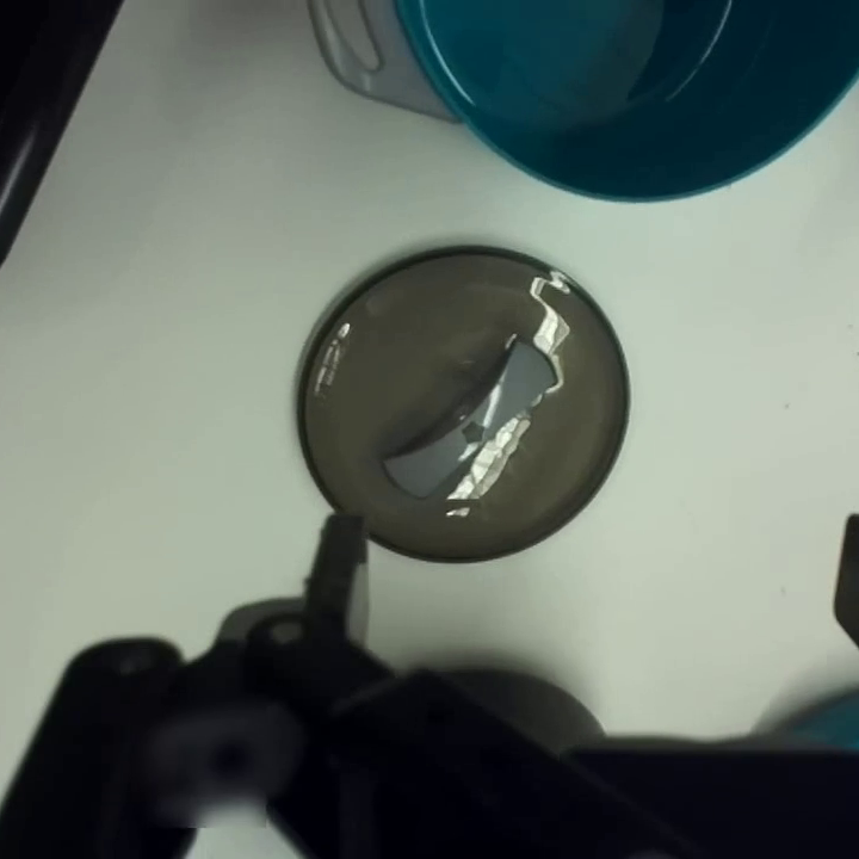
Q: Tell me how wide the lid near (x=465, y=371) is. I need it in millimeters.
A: 113
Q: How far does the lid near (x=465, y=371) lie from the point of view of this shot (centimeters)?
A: 29.3
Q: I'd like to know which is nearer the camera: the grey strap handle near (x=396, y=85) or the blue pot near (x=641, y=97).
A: grey strap handle
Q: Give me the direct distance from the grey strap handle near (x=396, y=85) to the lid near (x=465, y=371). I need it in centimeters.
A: 12.2
